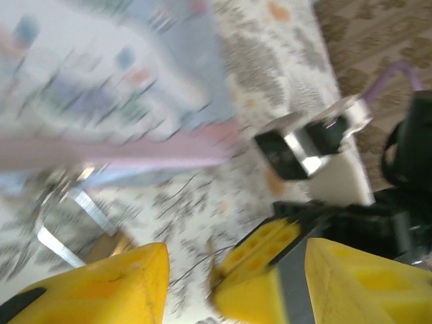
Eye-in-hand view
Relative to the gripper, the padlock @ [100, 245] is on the left.
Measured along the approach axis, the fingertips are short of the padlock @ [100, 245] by 4.5 cm.
